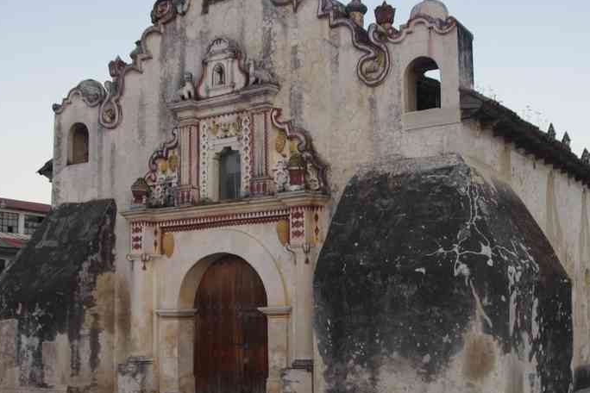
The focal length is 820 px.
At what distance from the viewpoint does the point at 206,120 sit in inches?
544

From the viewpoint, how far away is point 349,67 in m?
12.3

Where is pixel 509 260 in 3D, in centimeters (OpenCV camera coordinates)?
(272, 81, 1034)

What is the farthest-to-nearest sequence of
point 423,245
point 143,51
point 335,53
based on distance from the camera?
point 143,51, point 335,53, point 423,245

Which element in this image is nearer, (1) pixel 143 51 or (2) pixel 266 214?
(2) pixel 266 214

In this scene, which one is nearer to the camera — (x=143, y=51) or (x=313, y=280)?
(x=313, y=280)

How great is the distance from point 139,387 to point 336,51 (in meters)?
6.31

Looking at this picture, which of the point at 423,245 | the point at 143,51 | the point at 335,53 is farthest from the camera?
the point at 143,51

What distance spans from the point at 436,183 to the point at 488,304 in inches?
75.4

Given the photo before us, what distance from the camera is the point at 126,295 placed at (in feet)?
47.6

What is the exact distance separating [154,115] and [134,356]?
4207 mm

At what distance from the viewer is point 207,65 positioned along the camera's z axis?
13806mm

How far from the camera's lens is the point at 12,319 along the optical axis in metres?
14.4

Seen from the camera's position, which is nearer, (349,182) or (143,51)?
(349,182)

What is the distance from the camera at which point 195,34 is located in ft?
46.9

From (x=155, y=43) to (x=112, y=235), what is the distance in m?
3.51

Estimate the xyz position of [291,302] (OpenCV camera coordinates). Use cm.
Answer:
(-6, 160, 1230)

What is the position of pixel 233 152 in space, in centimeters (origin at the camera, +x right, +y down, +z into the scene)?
(-101, -72, 1360)

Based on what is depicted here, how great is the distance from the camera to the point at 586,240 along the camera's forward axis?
57.2ft

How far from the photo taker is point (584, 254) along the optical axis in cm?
1718

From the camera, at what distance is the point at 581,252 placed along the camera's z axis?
17027 mm

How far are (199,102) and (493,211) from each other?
5.33 metres

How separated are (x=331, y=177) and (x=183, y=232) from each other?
9.83 feet
